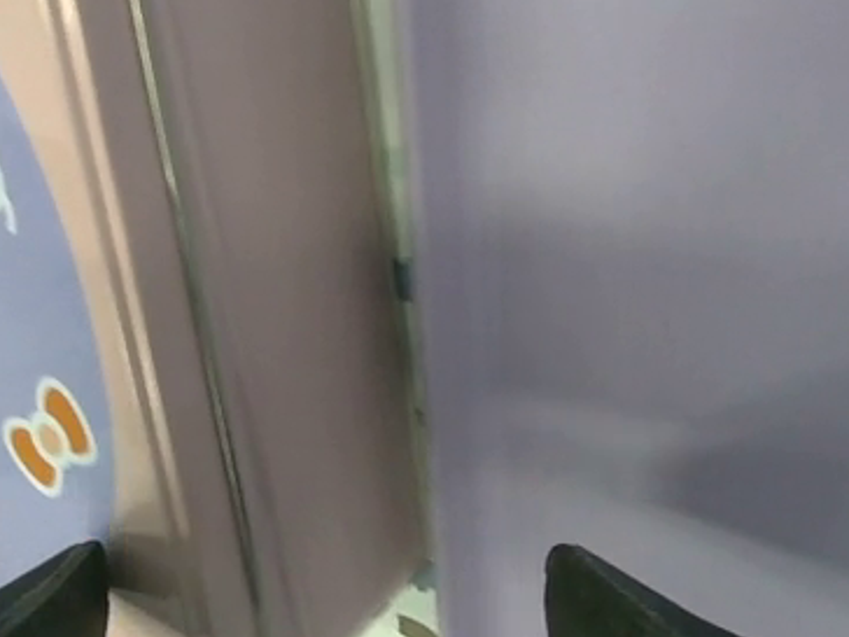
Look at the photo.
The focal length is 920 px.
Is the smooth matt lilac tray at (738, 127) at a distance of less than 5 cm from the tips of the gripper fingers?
no
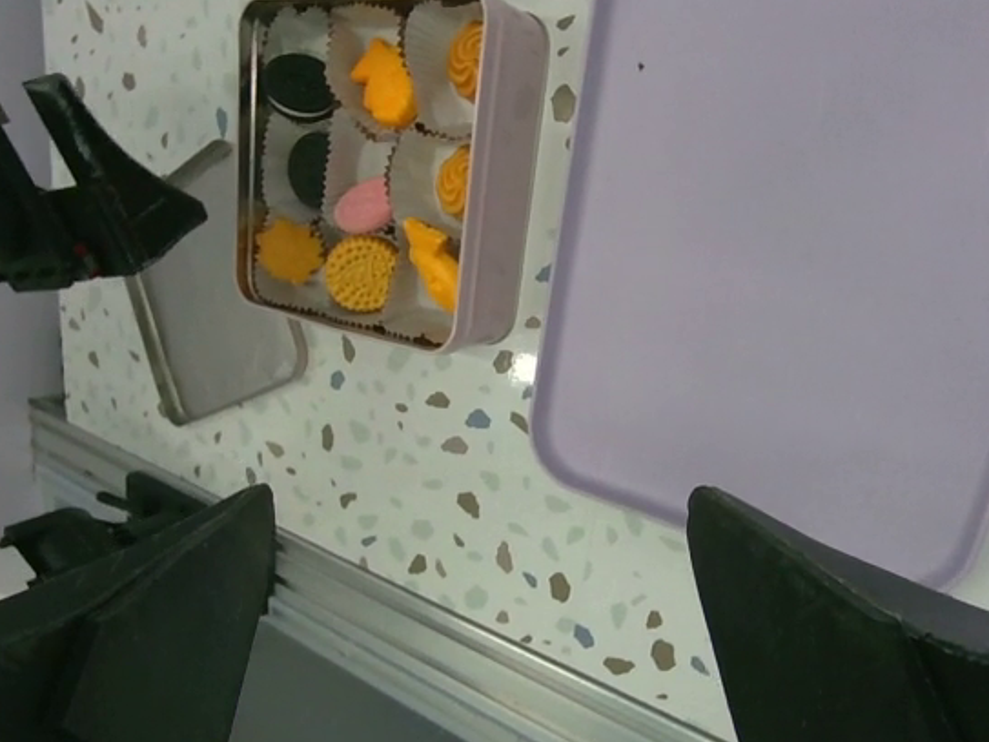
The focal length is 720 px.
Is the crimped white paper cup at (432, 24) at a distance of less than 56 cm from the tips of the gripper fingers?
yes
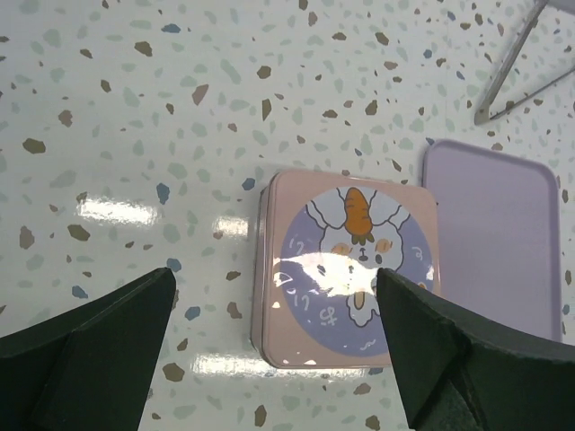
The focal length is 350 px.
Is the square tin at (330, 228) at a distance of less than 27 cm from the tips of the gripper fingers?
yes
